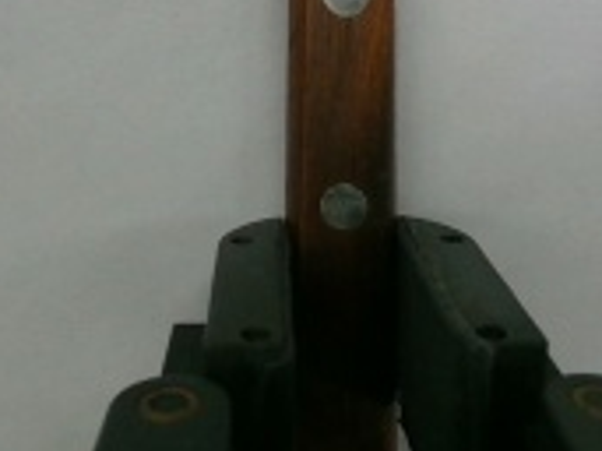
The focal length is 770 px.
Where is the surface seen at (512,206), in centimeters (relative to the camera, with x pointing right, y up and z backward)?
(3.0, 0.3, -10.8)

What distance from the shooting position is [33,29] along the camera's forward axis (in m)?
0.10

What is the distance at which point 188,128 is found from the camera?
0.11 metres

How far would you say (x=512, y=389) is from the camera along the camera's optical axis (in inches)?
2.74

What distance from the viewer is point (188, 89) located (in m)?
0.10

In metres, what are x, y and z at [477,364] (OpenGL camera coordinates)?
(0.016, -0.013, -0.069)

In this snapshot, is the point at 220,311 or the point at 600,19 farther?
the point at 600,19

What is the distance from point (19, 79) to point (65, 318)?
0.112 feet

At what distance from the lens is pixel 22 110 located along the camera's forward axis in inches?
4.12

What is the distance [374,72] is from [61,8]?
4.5 cm

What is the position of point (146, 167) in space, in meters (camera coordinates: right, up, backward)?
(-0.022, 0.008, -0.106)

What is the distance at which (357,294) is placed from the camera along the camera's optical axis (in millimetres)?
91

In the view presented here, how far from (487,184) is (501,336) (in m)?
0.04

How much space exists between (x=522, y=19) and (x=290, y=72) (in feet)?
0.11

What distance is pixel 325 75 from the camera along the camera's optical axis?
0.09 m

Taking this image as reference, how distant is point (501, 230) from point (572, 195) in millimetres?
11

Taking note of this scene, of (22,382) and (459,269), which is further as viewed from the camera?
(22,382)

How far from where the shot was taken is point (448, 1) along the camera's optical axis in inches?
4.13

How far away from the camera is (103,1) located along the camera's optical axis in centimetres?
10.4
